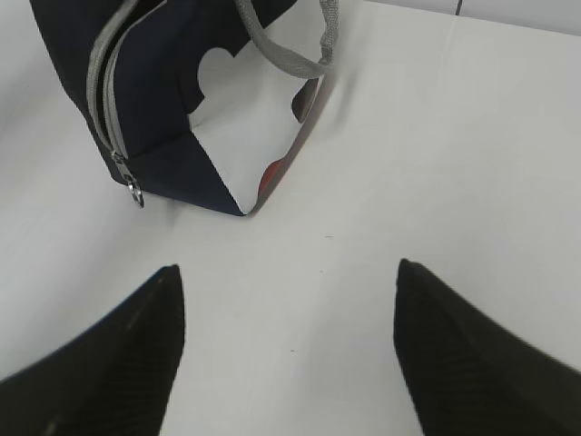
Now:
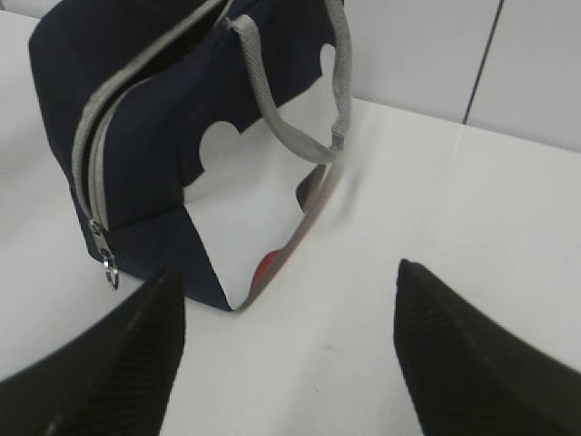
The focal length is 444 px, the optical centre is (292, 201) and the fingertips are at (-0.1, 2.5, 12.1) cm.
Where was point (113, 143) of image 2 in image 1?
[122, 83]
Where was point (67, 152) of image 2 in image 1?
[82, 94]
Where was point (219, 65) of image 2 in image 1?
out of view
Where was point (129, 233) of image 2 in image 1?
[147, 159]
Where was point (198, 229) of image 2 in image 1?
[205, 149]
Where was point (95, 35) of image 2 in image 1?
out of view
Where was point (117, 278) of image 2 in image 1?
[142, 198]
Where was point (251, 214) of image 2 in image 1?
[251, 131]
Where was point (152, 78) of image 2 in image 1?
[147, 16]
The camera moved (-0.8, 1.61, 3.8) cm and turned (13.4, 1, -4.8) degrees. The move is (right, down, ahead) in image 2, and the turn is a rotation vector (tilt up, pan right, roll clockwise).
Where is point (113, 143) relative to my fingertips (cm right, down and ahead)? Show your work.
Match in image 1: (122, 83)
Lens distortion: small
Corrected for the turn = (122, 83) rotated by (-13.4, -1, 4.8) degrees = (125, 175)
Shift in y = 175 - 143 = 32 px
Pixels from centre = 175 - 201 = -26 px
Depth = (focal length * move down - pixels from centre * move ahead) / shift = (444 * 1.61 - (-26) * 3.8) / 32 = (714.84 - (-98.8)) / 32 = 813.64 / 32 = 25.4 cm
Right of the camera = (x - centre x) * depth / focal length = (113 - 292) * 25.4 / 444 = -10.2 cm
Down from the camera = (y - centre y) * depth / focal length = (143 - 201) * 25.4 / 444 = -3.3 cm
From the fingertips = (right, down, depth) - fingertips = (-10.2, -3.3, 25.4) - (-0.1, 2.5, 12.1) = (-10.1, -5.8, 13.3) cm
Between the fingers? no
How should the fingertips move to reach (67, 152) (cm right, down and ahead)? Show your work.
Match in image 1: (82, 94)
Lens distortion: small
Corrected for the turn = (82, 94) rotated by (-13.4, -1, 4.8) degrees = (85, 182)
Shift in y = 182 - 152 = 30 px
Pixels from centre = 182 - 201 = -19 px
Depth = (focal length * move down - pixels from centre * move ahead) / shift = (444 * 1.61 - (-19) * 3.8) / 30 = (714.84 - (-72.2)) / 30 = 787.04 / 30 = 26.2 cm
Right of the camera = (x - centre x) * depth / focal length = (67 - 292) * 26.2 / 444 = -13.3 cm
Down from the camera = (y - centre y) * depth / focal length = (152 - 201) * 26.2 / 444 = -2.9 cm
From the fingertips = (right, down, depth) - fingertips = (-13.3, -2.9, 26.2) - (-0.1, 2.5, 12.1) = (-13.2, -5.4, 14.1) cm
Between the fingers? no
